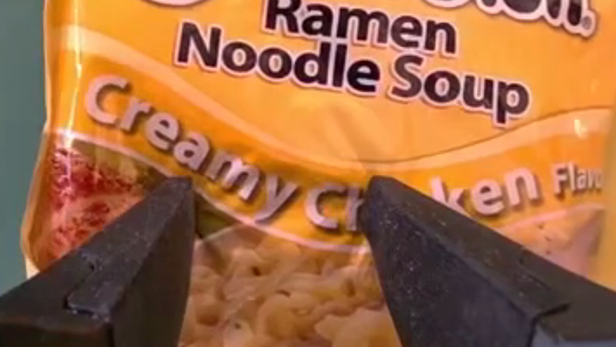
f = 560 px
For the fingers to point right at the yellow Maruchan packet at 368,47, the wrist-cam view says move up.
